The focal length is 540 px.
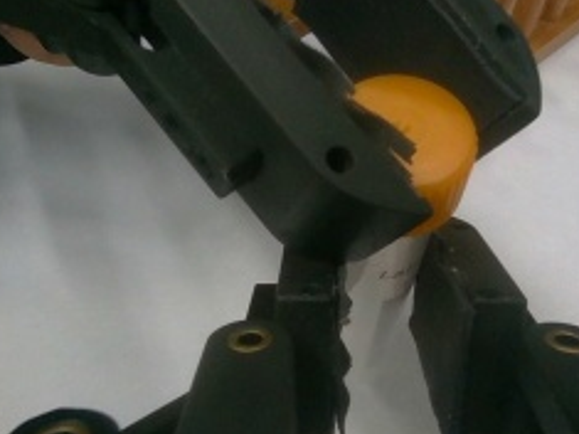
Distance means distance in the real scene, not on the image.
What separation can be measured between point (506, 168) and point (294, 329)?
8.38 inches

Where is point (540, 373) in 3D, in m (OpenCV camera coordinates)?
(0.031, 0.019, 0.063)

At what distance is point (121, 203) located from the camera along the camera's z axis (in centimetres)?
25.8

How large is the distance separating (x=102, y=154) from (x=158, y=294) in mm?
88

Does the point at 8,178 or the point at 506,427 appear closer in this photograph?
the point at 506,427

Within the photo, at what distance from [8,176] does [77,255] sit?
0.06 metres

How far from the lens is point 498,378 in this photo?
7.5 cm

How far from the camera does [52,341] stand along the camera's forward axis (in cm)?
22.1

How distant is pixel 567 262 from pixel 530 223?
0.079ft

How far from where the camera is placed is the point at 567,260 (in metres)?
0.23

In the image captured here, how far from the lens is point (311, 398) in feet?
0.26

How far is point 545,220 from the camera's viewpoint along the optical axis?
23.9cm

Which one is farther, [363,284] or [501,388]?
[363,284]

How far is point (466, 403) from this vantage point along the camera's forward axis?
7.7cm

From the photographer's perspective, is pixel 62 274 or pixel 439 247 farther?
pixel 62 274

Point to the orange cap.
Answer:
(427, 144)

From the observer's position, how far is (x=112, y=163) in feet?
0.89

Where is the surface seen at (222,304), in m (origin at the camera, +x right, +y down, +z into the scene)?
(-0.027, 0.037, 0.225)
